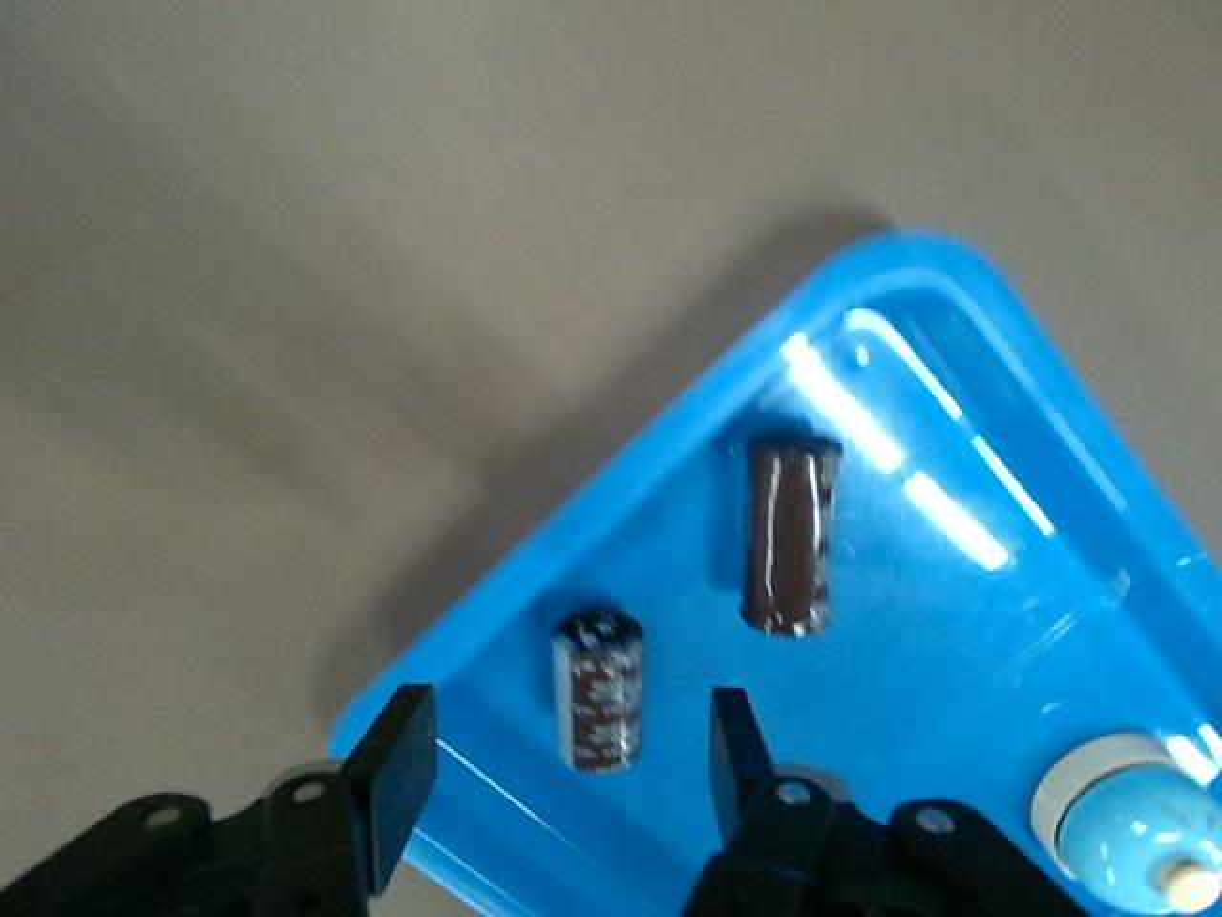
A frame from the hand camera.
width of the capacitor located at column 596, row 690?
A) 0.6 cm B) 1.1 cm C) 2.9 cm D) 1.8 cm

C

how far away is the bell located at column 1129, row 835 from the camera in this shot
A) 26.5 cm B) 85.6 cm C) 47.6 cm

A

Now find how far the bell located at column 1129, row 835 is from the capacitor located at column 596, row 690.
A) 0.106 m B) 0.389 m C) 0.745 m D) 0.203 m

D

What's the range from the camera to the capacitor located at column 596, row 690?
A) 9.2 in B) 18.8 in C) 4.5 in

A

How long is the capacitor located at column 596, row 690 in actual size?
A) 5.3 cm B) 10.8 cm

A

